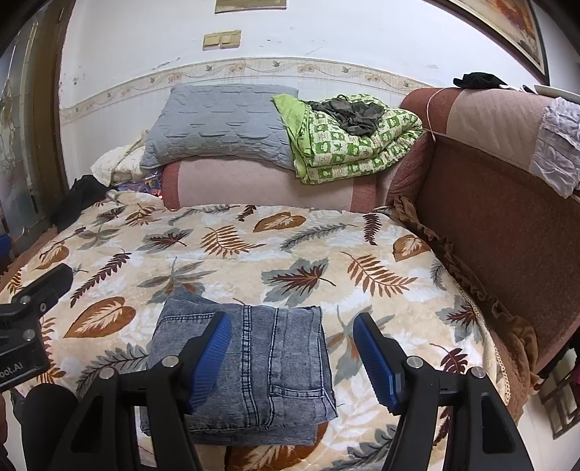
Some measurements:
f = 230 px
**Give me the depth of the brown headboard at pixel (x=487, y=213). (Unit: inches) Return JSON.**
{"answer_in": 17.3}

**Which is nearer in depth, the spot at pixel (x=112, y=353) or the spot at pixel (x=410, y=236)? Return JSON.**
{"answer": "spot at pixel (x=112, y=353)"}

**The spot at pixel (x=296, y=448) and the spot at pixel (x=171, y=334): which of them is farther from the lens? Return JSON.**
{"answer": "spot at pixel (x=171, y=334)"}

